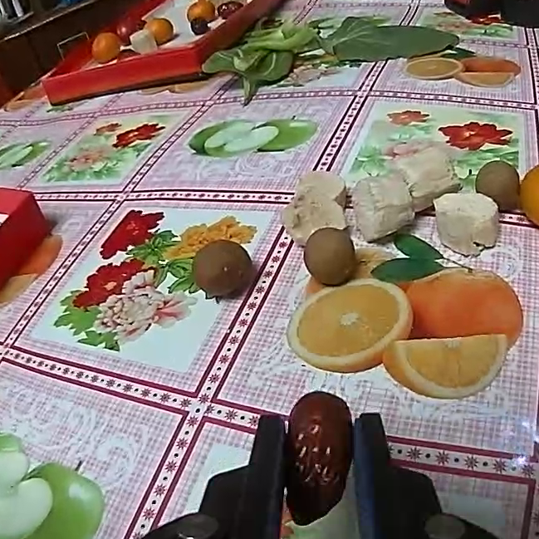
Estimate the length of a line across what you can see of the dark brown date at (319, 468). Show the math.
Actual span ≈ 3.1 cm
Endpoints: (319, 391), (319, 518)
Apparent span = 518 − 391 = 127 px
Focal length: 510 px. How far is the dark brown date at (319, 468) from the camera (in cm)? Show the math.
Distance from the camera = focal length × actual span ÷ apparent span = 510 × 3.1 ÷ 127 = 12.4 cm
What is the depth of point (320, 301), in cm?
20.9
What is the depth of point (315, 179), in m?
0.245
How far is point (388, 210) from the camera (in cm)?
21.4
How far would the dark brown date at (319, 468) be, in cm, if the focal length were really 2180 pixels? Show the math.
Distance from the camera = focal length × actual span ÷ apparent span = 2180 × 3.1 ÷ 127 = 53.2 cm
